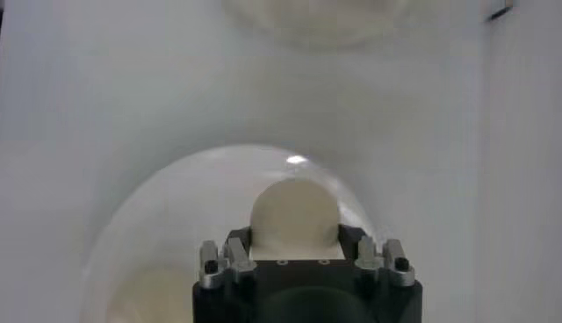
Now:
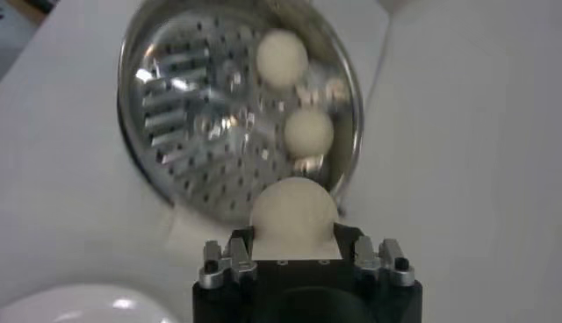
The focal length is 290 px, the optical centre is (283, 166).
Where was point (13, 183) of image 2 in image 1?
[89, 53]
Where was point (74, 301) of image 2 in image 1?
[211, 179]
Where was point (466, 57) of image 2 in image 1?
out of view
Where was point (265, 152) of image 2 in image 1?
out of view
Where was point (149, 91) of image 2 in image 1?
out of view
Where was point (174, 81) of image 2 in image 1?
out of view
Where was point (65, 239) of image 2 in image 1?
[172, 111]
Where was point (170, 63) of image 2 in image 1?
out of view
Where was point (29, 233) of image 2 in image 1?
[131, 111]
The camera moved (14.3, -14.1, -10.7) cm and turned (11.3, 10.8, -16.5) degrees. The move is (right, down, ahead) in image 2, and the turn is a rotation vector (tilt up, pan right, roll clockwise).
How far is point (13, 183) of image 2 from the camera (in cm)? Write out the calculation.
Match in image 1: (89, 53)
Lens distortion: small
Without the rotation = (89, 53) rotated by (-11.3, -10.8, 16.5) degrees = (56, 43)
Shift in y = 43 - 183 = -140 px
Pixels from centre = 43 - 166 = -123 px
Depth = (focal length * move down - pixels from centre * move ahead) / shift = (290 * (-14.1) - (-123) * (-10.7)) / (-140) = (-4089 - 1316.1) / (-140) = -5405.1 / (-140) = 38.6 cm
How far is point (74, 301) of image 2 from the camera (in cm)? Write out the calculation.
Match in image 1: (211, 179)
Lens distortion: small
Without the rotation = (211, 179) rotated by (-11.3, -10.8, 16.5) degrees = (138, 208)
Shift in y = 208 - 301 = -93 px
Pixels from centre = 208 - 166 = 42 px
Depth = (focal length * move down - pixels from centre * move ahead) / shift = (290 * (-14.1) - 42 * (-10.7)) / (-93) = (-4089 - (-449.4)) / (-93) = -3639.6 / (-93) = 39.1 cm
